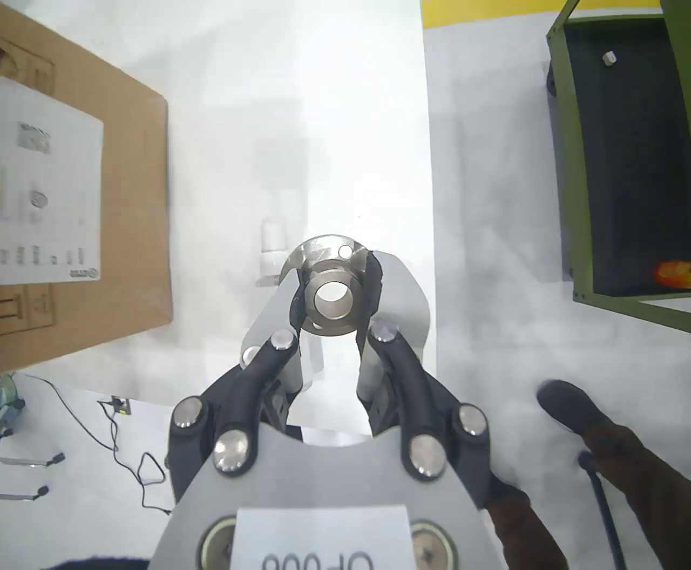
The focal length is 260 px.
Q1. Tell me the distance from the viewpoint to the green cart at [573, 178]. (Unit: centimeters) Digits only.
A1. 54.8

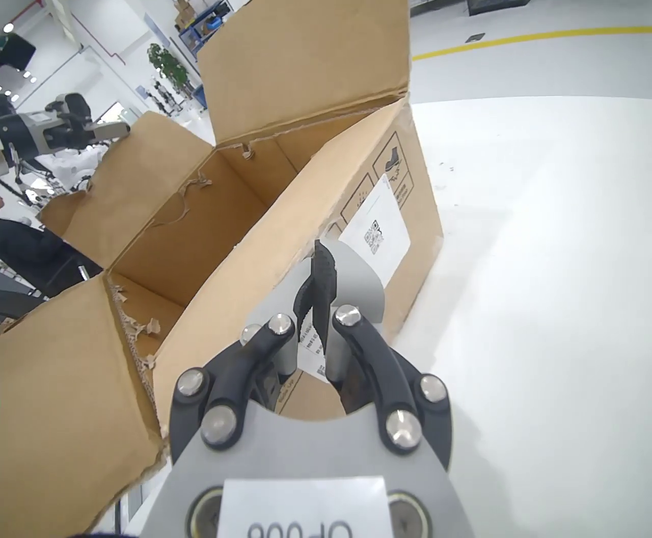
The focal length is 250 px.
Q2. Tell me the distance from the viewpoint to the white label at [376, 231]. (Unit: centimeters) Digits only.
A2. 16.8

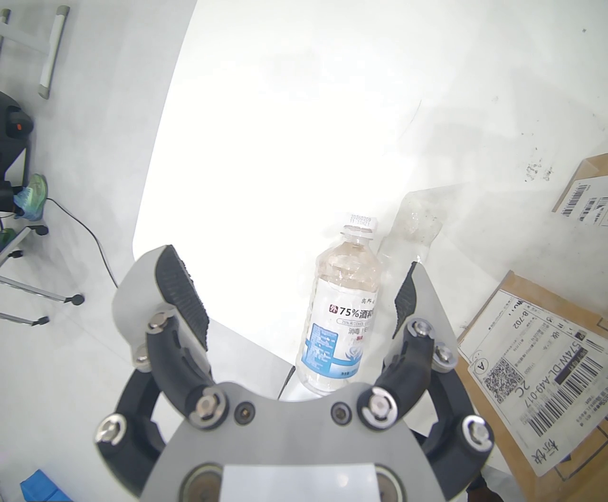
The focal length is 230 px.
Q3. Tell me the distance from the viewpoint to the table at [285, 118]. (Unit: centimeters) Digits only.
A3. 24.2

